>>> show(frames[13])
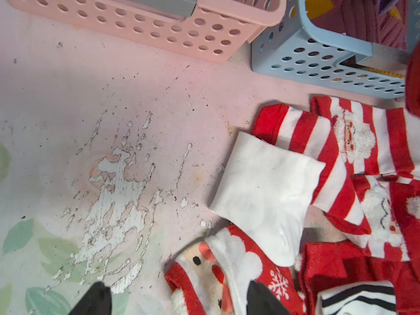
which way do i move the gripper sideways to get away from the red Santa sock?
Left.
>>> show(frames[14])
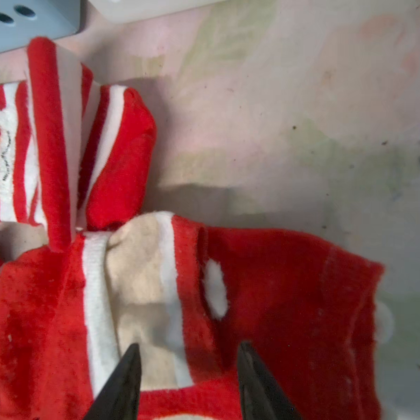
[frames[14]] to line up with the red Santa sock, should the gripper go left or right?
Left.
